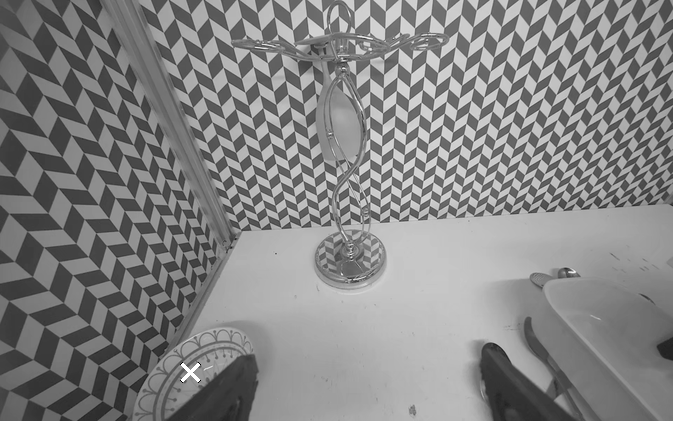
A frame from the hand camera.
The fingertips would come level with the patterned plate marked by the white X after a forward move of 12.7 centimeters.
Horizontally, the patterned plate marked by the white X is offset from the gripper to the left.
